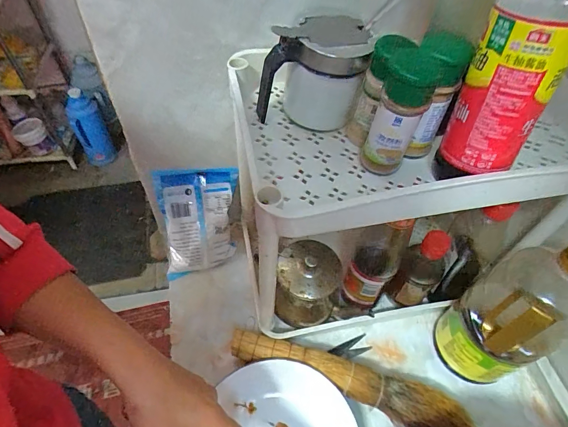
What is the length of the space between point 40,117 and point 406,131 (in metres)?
1.74

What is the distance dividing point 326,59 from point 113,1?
216 millimetres

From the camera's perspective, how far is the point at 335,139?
38.1 cm

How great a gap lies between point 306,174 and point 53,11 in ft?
5.41

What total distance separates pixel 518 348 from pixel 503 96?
281mm

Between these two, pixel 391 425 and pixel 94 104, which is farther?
pixel 94 104

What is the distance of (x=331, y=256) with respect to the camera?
46.5 centimetres

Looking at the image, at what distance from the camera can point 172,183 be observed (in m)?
0.52

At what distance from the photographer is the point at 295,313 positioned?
0.47m

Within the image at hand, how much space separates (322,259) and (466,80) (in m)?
0.26

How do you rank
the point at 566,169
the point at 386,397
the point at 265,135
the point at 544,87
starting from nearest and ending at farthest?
the point at 544,87 → the point at 566,169 → the point at 265,135 → the point at 386,397

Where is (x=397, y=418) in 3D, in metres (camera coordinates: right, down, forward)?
(0.136, 0.245, 0.438)

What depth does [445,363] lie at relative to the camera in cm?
49.2

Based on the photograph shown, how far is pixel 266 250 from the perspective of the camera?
32.6 centimetres

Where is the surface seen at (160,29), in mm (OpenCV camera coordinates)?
(-130, -195, 386)

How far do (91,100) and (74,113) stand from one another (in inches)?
3.61

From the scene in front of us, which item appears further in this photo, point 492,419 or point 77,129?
point 77,129

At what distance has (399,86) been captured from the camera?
11.84 inches

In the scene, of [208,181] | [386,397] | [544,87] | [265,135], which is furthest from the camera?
[208,181]

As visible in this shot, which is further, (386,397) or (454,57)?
(386,397)

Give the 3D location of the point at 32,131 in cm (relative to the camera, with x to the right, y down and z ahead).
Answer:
(-107.6, -35.1, 156.2)

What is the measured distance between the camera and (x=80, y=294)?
0.29m

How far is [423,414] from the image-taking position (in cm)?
42.6
